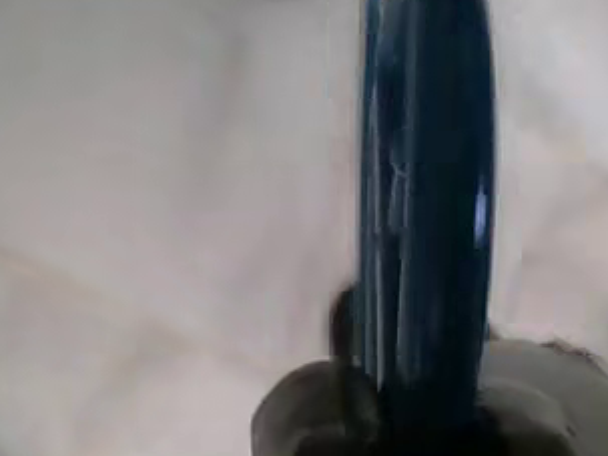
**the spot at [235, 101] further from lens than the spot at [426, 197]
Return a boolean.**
True

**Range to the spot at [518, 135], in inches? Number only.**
23.9

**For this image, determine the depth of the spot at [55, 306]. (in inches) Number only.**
24.0

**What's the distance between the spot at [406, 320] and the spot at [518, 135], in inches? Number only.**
21.9

